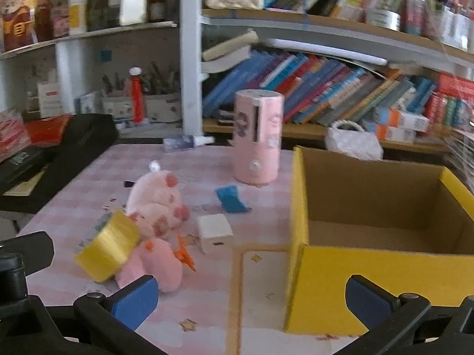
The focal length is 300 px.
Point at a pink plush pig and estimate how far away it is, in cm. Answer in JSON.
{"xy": [154, 205], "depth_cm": 38.2}
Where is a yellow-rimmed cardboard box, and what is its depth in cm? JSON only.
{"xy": [407, 227], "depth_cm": 44.7}
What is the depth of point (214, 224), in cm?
40.2
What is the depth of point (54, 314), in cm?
7.5
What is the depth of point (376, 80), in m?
0.697
